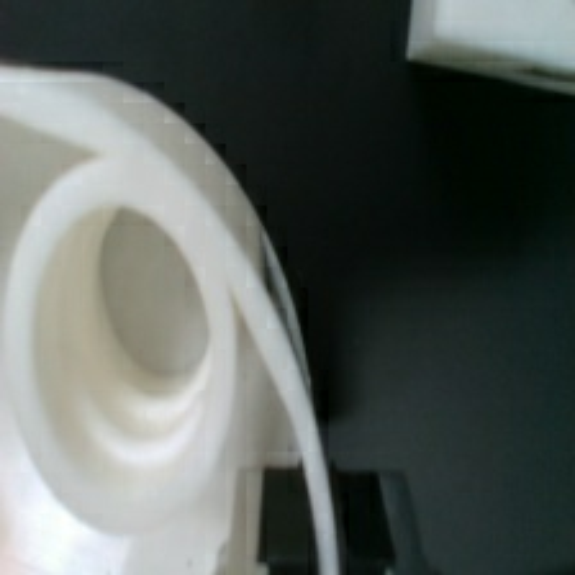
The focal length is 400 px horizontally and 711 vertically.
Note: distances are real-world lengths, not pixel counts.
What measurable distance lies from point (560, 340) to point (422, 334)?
1.39 inches

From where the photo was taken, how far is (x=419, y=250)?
93 mm

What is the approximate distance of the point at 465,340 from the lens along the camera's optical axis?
0.10m

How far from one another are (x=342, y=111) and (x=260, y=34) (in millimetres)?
19

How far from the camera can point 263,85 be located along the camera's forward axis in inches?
3.32

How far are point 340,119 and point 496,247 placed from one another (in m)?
0.04

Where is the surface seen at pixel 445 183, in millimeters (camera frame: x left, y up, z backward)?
(-35, 13, -91)

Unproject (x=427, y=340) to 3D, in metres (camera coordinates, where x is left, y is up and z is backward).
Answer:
(-0.032, -0.008, -0.097)

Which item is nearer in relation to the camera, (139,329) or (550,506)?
(139,329)

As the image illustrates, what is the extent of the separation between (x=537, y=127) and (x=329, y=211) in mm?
48

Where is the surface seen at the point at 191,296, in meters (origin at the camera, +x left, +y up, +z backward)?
(0.019, -0.001, -0.077)

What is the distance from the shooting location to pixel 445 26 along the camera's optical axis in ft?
0.20

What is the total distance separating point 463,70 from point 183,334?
0.07 metres

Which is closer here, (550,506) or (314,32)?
(314,32)

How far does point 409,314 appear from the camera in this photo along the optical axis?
3.75 inches

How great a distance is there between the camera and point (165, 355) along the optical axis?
0.08 meters

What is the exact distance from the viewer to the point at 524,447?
10.4 cm

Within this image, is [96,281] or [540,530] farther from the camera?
[540,530]

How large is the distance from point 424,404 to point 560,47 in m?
0.05

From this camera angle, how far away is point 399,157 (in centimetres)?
8.9

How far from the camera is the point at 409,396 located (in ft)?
0.32
